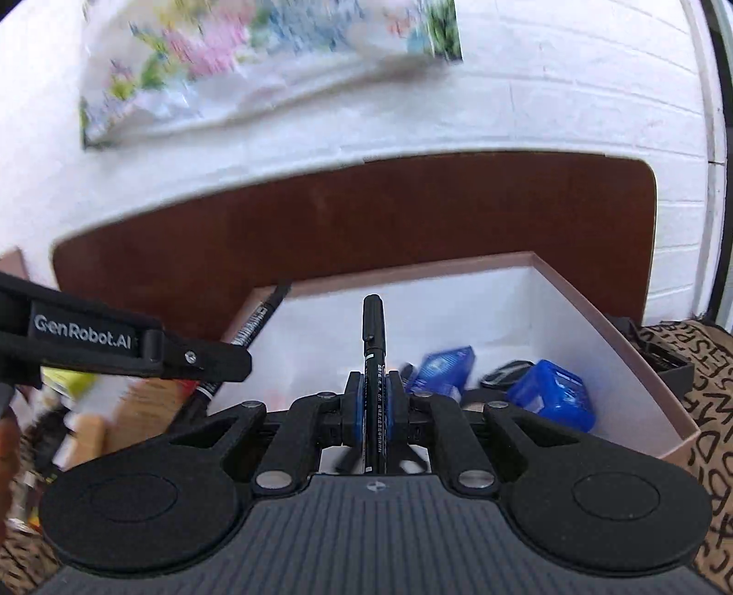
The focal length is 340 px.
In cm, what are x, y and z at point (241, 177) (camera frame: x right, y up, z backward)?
(-14.0, 13.3, -34.8)

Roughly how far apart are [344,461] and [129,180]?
40.5 cm

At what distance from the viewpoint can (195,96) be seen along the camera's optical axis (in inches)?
11.63

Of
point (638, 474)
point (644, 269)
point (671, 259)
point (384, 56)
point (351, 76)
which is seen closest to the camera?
point (638, 474)

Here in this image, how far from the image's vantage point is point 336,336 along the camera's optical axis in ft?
1.224

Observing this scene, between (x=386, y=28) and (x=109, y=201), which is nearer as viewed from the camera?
(x=386, y=28)

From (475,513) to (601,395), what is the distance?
0.784 ft

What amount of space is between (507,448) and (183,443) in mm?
75

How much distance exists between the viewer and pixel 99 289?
0.377m

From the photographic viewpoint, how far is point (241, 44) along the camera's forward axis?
0.256 meters

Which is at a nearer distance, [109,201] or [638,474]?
[638,474]

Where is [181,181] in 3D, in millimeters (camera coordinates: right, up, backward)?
(-219, 136, -347)

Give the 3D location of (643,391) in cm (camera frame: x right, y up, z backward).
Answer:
(17.4, -6.0, -15.9)

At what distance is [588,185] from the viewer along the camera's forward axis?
0.310m

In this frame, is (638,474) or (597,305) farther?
(597,305)

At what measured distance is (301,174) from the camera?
322 millimetres

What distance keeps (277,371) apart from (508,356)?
26.1cm

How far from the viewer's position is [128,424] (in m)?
0.252

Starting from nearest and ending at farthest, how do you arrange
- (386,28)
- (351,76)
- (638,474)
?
1. (638,474)
2. (386,28)
3. (351,76)

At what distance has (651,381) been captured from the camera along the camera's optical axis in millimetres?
152

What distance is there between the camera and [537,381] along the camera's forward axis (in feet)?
0.786

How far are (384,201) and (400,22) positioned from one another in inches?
7.10

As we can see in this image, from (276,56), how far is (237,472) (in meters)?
0.349
